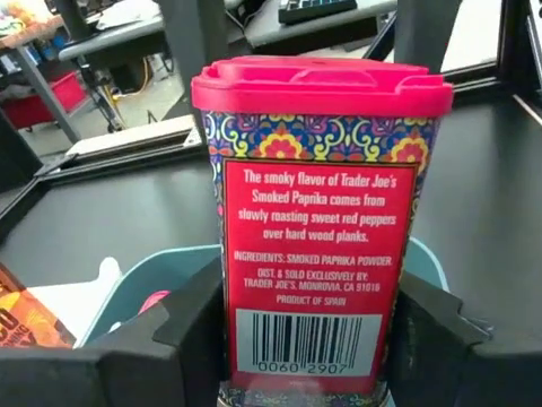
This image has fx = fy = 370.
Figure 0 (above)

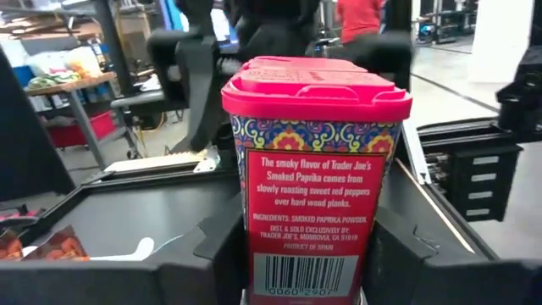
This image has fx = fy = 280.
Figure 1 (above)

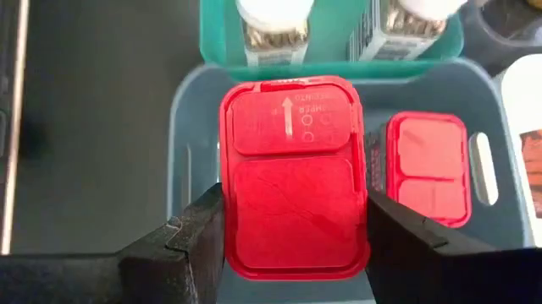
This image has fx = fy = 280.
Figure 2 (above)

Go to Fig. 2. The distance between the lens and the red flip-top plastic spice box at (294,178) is 9 cm.
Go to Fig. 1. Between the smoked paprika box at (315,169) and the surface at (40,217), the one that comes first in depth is the smoked paprika box at (315,169).
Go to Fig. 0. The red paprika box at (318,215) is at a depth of 7 cm.
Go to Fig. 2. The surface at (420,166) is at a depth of 16 cm.
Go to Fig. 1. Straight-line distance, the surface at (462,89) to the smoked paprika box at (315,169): 407 cm.
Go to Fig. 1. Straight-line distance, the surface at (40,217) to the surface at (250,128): 67 cm.
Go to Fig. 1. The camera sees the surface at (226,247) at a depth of 7 cm.
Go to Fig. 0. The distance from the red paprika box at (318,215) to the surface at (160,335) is 3 cm.
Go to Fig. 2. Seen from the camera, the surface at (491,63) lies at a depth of 19 cm.
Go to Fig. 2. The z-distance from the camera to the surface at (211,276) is 8 cm.
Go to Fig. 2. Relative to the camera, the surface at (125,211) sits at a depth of 24 cm.
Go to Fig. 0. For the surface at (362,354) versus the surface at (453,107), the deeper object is the surface at (453,107).
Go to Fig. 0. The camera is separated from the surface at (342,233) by 7 cm.
